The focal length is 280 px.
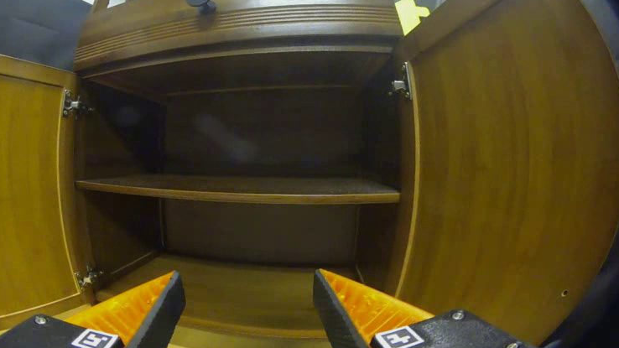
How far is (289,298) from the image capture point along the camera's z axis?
0.560 m

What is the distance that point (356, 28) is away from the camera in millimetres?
327

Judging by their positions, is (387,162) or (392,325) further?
(387,162)

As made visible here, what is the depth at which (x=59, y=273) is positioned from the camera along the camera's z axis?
0.298 meters

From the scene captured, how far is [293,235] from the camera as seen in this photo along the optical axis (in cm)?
77.4

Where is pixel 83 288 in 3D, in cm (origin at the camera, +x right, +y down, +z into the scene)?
(-42.9, 28.2, 35.1)

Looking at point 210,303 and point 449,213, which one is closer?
point 449,213

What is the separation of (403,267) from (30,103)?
0.629 meters

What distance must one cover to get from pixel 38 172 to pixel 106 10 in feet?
1.283

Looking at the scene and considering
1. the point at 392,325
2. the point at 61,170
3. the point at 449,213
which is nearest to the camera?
the point at 392,325

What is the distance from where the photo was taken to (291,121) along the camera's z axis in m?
0.725

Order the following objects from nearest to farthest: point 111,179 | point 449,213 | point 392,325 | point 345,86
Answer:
point 392,325 → point 449,213 → point 111,179 → point 345,86

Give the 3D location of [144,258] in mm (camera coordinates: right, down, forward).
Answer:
(-459, 294, 639)

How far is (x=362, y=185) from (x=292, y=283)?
367 mm

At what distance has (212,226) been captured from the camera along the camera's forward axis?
0.776 metres

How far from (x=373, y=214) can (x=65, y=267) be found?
25.06 inches

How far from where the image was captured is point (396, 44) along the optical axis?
12.87 inches

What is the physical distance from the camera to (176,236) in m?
0.780

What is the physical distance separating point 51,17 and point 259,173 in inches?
52.74

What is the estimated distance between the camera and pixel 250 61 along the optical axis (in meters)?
0.397

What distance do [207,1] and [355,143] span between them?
0.541 metres

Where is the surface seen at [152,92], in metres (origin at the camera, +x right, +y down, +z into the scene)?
(-0.419, -0.251, 0.606)

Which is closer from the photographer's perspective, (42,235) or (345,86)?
(42,235)
